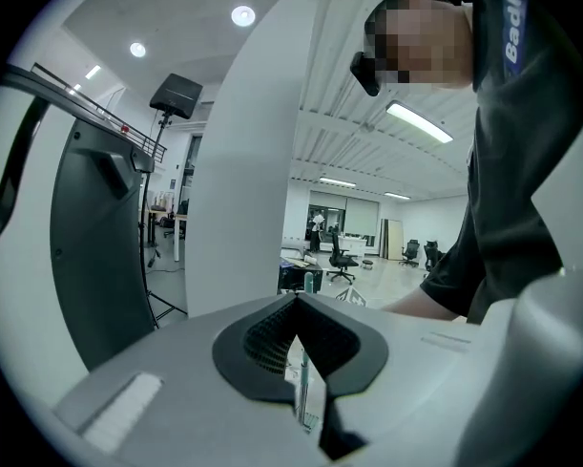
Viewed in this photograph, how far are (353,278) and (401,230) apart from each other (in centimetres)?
306.3

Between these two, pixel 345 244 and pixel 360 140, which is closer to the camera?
pixel 360 140

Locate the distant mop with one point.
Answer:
(301, 386)

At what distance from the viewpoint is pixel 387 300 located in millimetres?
2118

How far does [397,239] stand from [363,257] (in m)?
1.425

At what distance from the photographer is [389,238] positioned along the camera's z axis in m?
4.530

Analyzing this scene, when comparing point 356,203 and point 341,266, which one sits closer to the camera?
point 341,266

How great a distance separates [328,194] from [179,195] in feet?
20.668

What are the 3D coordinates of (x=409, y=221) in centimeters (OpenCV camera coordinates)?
(420.2, -38.6, 423.4)

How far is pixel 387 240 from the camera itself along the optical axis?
4.559 meters

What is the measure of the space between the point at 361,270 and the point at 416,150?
319.7 cm

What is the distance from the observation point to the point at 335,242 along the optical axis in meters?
2.960

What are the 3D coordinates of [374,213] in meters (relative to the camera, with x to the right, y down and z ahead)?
(2.866, -0.667, 4.512)

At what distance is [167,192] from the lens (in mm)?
4930

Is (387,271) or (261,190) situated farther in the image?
(387,271)

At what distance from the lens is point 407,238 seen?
4290 mm

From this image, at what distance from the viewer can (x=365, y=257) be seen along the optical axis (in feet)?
16.362

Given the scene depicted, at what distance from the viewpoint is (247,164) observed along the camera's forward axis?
30.0 centimetres
